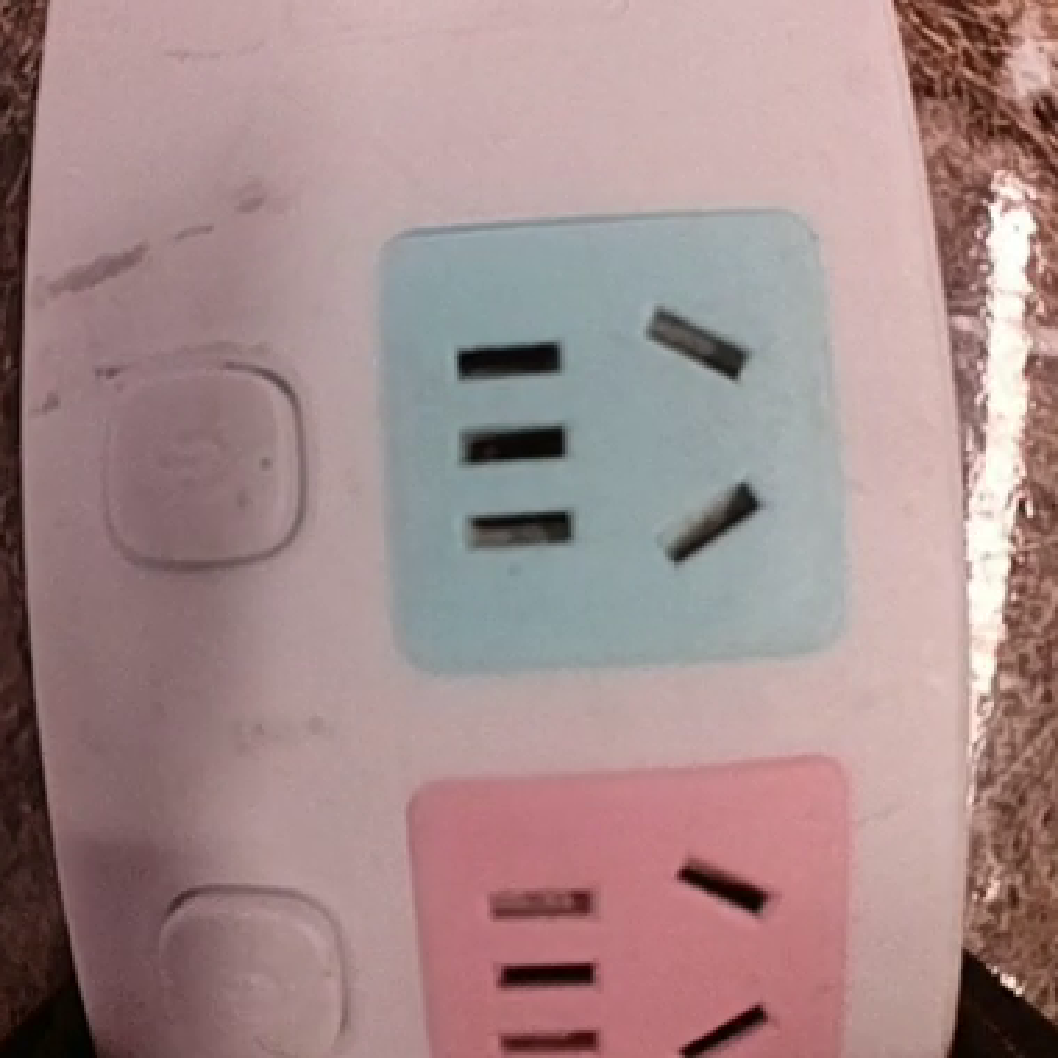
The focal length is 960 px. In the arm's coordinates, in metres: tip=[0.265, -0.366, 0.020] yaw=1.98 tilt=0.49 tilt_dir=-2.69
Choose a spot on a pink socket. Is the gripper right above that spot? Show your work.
Pink socket: pixel (630, 948)
Going straight down, the gripper lands at: (540, 1000)
Gap right in the image ≈ 0.008 m
Gap up in the image ≈ 0.017 m
Image right, in the arm's axes = (cos(yaw), sin(yaw)) = (cos(1.98), sin(1.98)) = (-0.398, 0.917)
Image up, in the arm's axes = (-sin(yaw), cos(yaw)) = (-0.917, -0.398)
Move = gap right * image right + gap up * image up = 0.008 * (-0.398, 0.917) + 0.017 * (-0.917, -0.398) = (-0.019, 0.001) m
New position = tip + move = (0.265, -0.366) + (-0.019, 0.001) = (0.246, -0.365) m
Length of the move = sqrt((-0.019)^2 + 0.001^2) = 0.019 m
Lined up (within 0.02 m)? 0.019 < 0.02, so yes
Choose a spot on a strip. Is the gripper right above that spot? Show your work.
Strip: pixel (207, 157)
Going straight down, the gripper lands at: (540, 1000)
Gap right in the image ≈ -0.025 m
Gap up in the image ≈ 0.081 m
Image right, in the arm's axes = (cos(yaw), sin(yaw)) = (cos(1.98), sin(1.98)) = (-0.398, 0.917)
Image up, in the arm's axes = (-sin(yaw), cos(yaw)) = (-0.917, -0.398)
Move = gap right * image right + gap up * image up = -0.025 * (-0.398, 0.917) + 0.081 * (-0.917, -0.398) = (-0.064, -0.055) m
New position = tip + move = (0.265, -0.366) + (-0.064, -0.055) = (0.201, -0.421) m
Length of the move = sqrt((-0.064)^2 + (-0.055)^2) = 0.084 m
Lined up (within 0.02 m)? 0.084 >= 0.02, so no
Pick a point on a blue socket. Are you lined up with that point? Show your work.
Blue socket: pixel (611, 441)
Going straight down, the gripper lands at: (540, 1000)
Gap right in the image ≈ 0.006 m
Gap up in the image ≈ 0.056 m
Image right, in the arm's axes = (cos(yaw), sin(yaw)) = (cos(1.98), sin(1.98)) = (-0.398, 0.917)
Image up, in the arm's axes = (-sin(yaw), cos(yaw)) = (-0.917, -0.398)
Move = gap right * image right + gap up * image up = 0.006 * (-0.398, 0.917) + 0.056 * (-0.917, -0.398) = (-0.054, -0.017) m
New position = tip + move = (0.265, -0.366) + (-0.054, -0.017) = (0.211, -0.383) m
Length of the move = sqrt((-0.054)^2 + (-0.017)^2) = 0.057 m
Lined up (within 0.02 m)? 0.057 >= 0.02, so no
